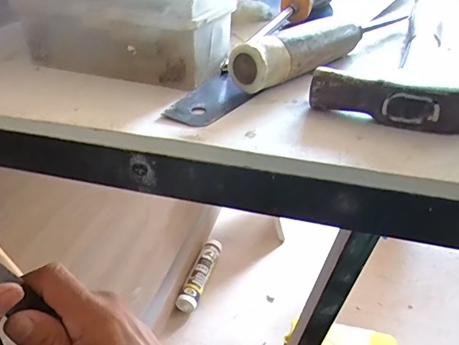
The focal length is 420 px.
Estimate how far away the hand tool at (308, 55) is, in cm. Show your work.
Opposite edges: (233, 82), (408, 16)
True size parallel to the image plane: about 12.1 cm
Apparent size = sqrt((408 - 233)^2 + (82 - 16)^2) = 187 px
Depth = focal length * true size / apparent size = 420 * 12.1 / 187 = 27.2 cm
